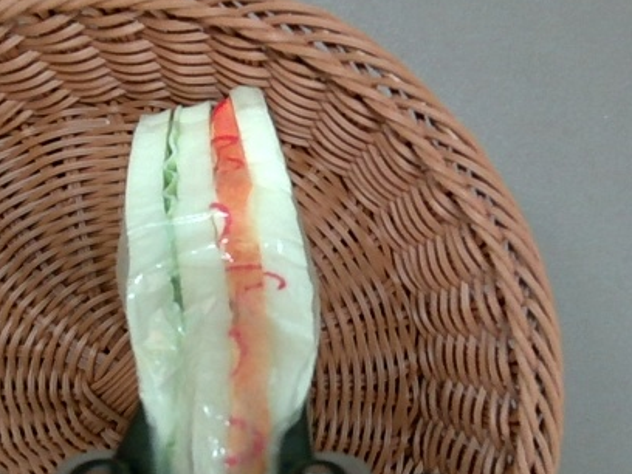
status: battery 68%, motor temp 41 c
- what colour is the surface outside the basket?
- grey
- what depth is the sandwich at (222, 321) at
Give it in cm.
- 14.2 cm.
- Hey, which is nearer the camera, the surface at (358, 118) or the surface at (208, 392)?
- The surface at (208, 392).
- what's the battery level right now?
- 68%
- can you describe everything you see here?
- a wrapped sandwich with white bread and green and orange-red fillings is in a round brown woven basket. the basket sits on a plain grey surface, and dark gripper parts show at the bottom edge, right by the sandwich.
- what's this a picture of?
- it's a view from above of a sandwich in clear wrapping at a gripper's fingers, in a woven basket.
